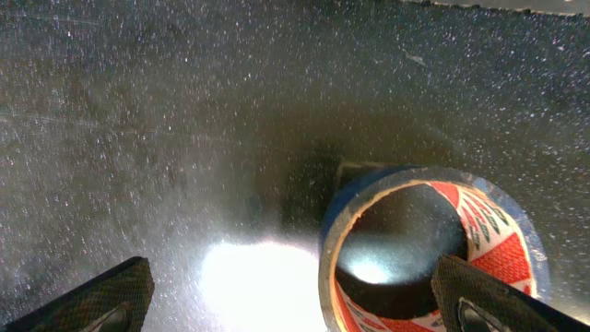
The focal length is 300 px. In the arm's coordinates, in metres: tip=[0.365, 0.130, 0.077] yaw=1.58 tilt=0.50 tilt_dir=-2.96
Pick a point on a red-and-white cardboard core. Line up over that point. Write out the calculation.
Red-and-white cardboard core: at (343, 215)
Going straight down, the gripper lands at: (306, 224)
Offset right in the picture ≈ 0.016 m
Offset up in the picture ≈ 0.013 m
Picture right, in the arm's axes = (cos(yaw), sin(yaw)) = (cos(1.58), sin(1.58)) = (-0.009, 1.000)
Picture up, in the arm's axes = (-sin(yaw), cos(yaw)) = (-1.000, -0.009)
Move = offset right · picture right + offset up · picture up = 0.016 · (-0.009, 1.000) + 0.013 · (-1.000, -0.009) = (-0.013, 0.016) m
New position = tip + move = (0.365, 0.130) + (-0.013, 0.016) = (0.352, 0.146) m
Length of the move = √((-0.013)² + 0.016²) = 0.021 m
Lined up to begin with (within 0.02 m)? 0.021 ≥ 0.02, so no
